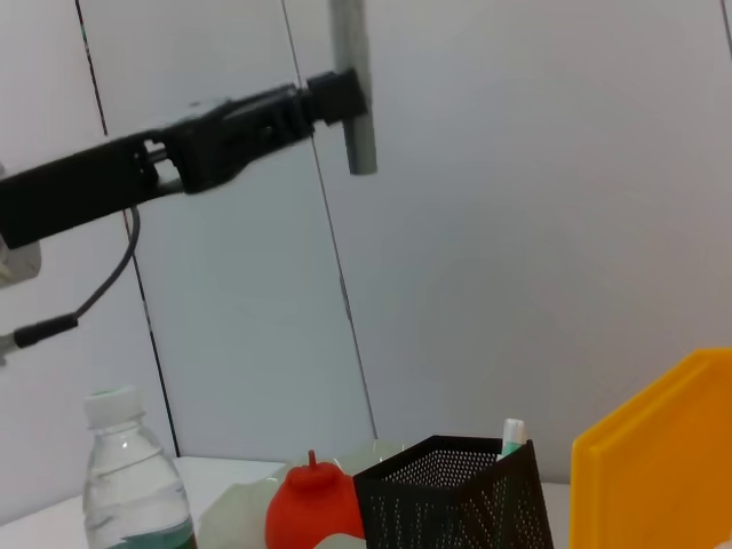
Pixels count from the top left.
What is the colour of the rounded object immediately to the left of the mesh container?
Red
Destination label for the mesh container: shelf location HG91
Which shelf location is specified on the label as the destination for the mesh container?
The specified shelf location is HG91.
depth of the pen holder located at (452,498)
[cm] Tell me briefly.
It's 32.7cm away.
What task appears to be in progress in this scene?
A robotic arm appears to be positioned to handle items on a tabletop, although the specific task is not clear.
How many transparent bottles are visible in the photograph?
There is one transparent bottle visible.
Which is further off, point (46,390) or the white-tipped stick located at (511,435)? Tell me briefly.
Point (46,390).
